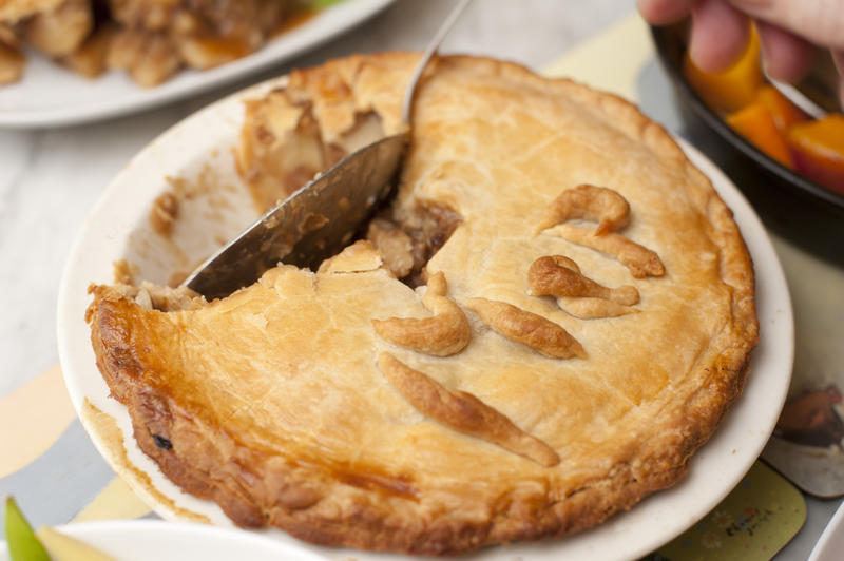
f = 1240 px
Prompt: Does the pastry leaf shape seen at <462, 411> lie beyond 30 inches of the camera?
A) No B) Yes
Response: A

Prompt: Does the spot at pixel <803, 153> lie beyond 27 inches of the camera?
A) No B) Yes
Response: A

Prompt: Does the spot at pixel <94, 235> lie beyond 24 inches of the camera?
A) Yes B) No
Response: B

